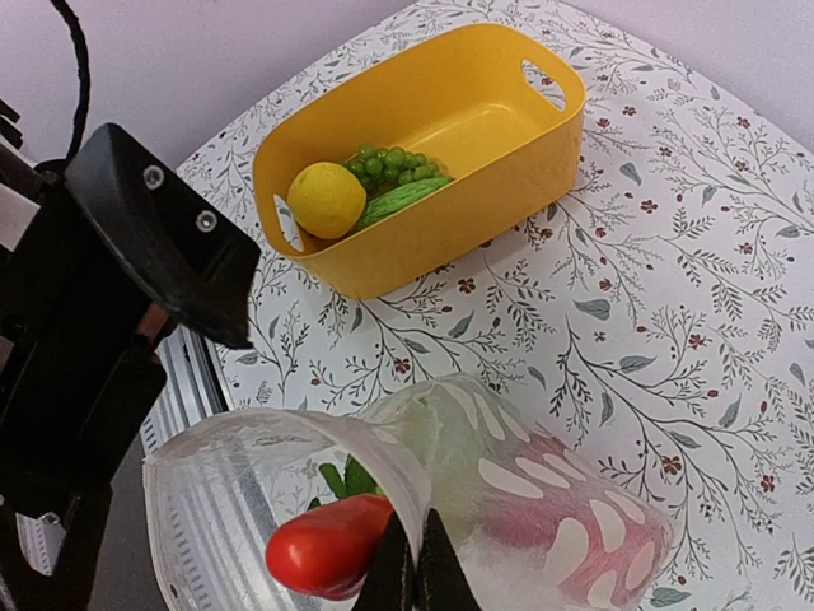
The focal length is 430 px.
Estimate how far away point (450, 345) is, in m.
0.386
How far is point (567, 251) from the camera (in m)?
0.387
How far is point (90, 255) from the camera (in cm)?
10.8
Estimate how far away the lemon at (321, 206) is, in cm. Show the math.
Physical size ≈ 7.0 cm
Opposite edges: (305, 228), (347, 171)
Size in pixels = √((347 − 305)² + (228 − 171)²) = 71 px
Distance = focal length × physical size / size in pixels = 430 × 7.0 / 71 = 42.4 cm
